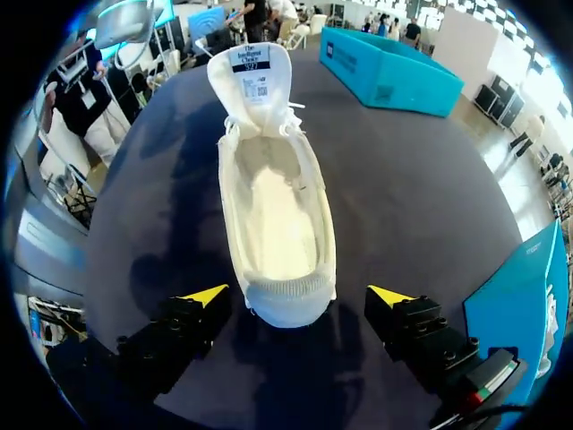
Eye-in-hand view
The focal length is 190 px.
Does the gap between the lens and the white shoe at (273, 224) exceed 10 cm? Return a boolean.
True
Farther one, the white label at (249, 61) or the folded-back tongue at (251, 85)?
The folded-back tongue
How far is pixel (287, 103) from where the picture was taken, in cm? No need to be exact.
Around 14 cm
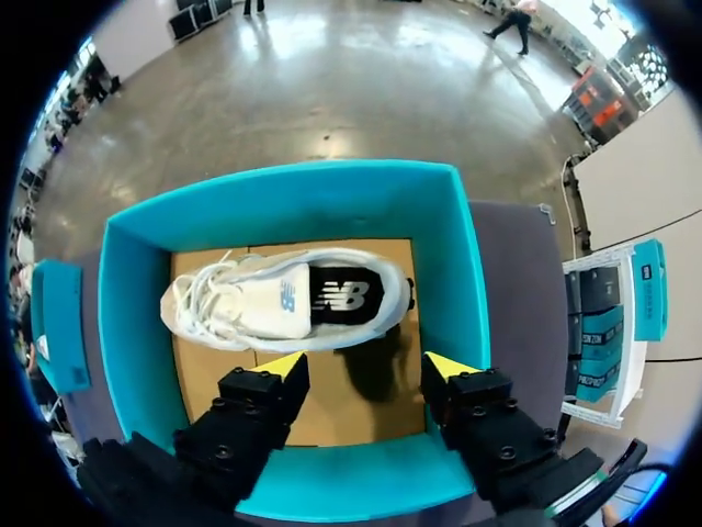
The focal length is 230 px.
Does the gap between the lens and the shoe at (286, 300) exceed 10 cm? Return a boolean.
True
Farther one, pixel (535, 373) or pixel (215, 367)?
Pixel (535, 373)
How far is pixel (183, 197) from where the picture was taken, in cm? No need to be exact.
Around 15 cm
